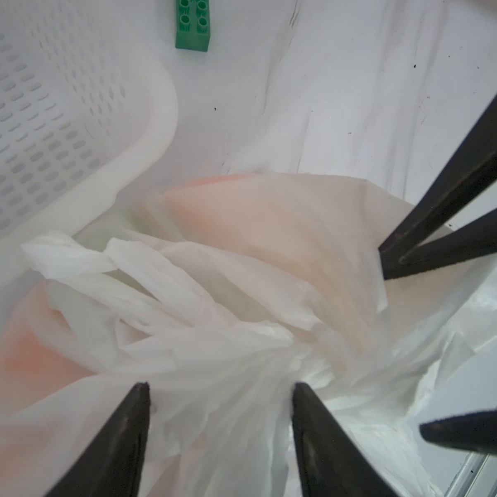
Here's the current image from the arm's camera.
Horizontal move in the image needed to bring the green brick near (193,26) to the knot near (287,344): right.
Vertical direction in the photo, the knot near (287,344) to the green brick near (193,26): up.
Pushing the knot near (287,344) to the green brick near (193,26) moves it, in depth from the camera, farther
